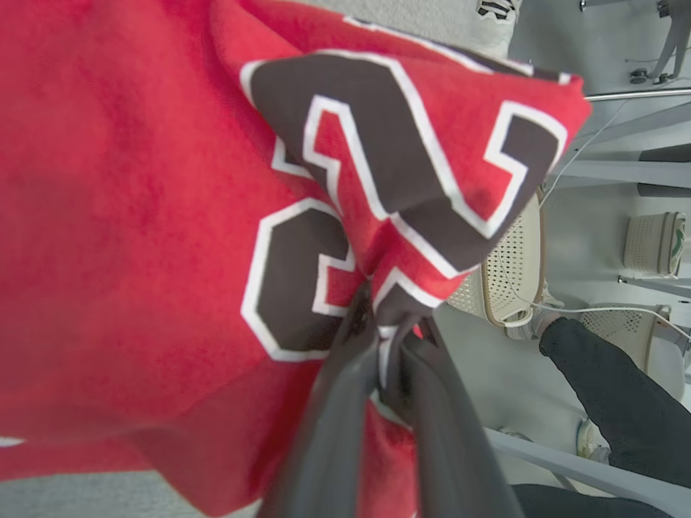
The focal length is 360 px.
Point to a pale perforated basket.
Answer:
(512, 277)

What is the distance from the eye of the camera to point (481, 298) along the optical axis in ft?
2.358

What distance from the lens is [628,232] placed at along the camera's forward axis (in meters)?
1.551

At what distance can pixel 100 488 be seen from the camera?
145 millimetres

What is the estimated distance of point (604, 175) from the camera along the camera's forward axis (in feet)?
2.503

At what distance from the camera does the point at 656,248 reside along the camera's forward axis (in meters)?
1.456

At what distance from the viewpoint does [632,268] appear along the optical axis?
155.6cm

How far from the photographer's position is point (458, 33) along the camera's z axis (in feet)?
0.831
